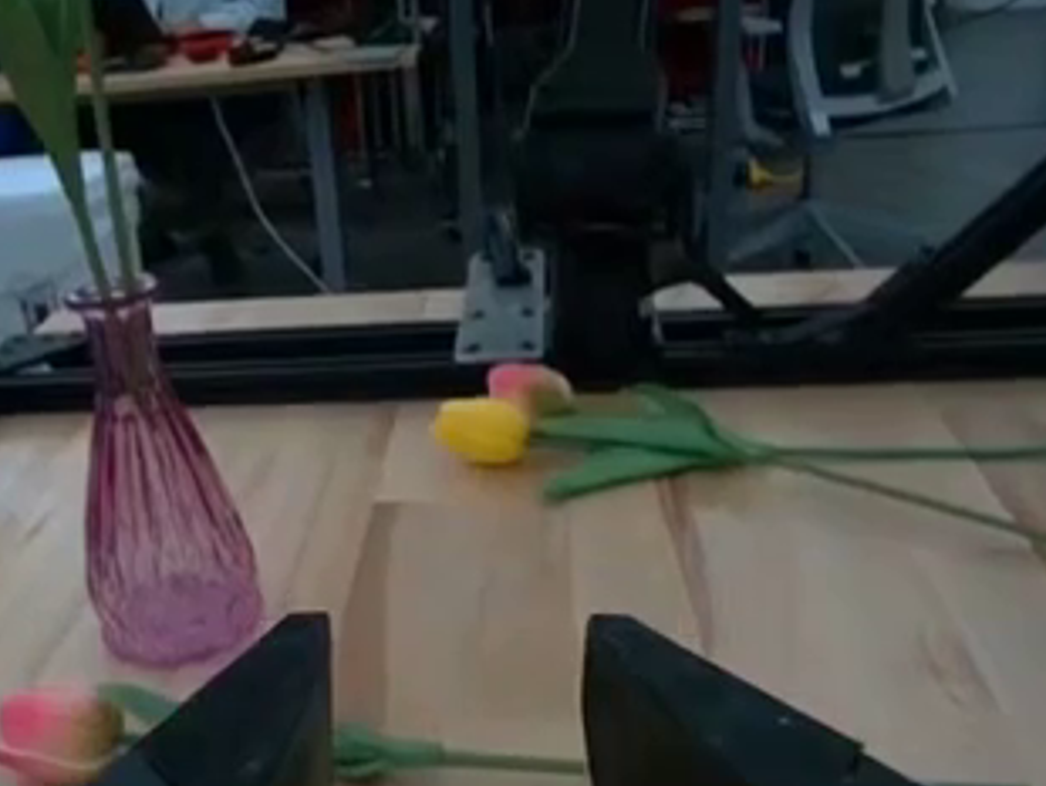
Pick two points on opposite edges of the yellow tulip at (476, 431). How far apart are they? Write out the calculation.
True size ≈ 4.7 cm
Opposite edges: (433, 431), (528, 431)
Size in pixels = 528 - 433 = 95 px
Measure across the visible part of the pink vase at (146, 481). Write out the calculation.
True size ≈ 14.3 cm
Opposite edges: (99, 300), (193, 659)
Size in pixels = sqrt((193 - 99)^2 + (659 - 300)^2) = 371 px
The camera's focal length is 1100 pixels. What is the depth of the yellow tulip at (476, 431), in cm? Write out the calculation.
Distance from the camera = focal length * true size / size in pixels = 1100 * 4.7 / 95 = 54.4 cm
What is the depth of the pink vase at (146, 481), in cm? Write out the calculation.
Distance from the camera = focal length * true size / size in pixels = 1100 * 14.3 / 371 = 42.4 cm
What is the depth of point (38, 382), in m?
0.663
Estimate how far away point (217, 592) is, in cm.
42.9
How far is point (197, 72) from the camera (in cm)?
253.5
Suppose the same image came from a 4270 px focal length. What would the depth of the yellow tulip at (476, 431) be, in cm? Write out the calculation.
Distance from the camera = focal length * true size / size in pixels = 4270 * 4.7 / 95 = 211.3 cm
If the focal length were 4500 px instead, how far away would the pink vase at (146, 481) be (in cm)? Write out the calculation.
Distance from the camera = focal length * true size / size in pixels = 4500 * 14.3 / 371 = 173.5 cm
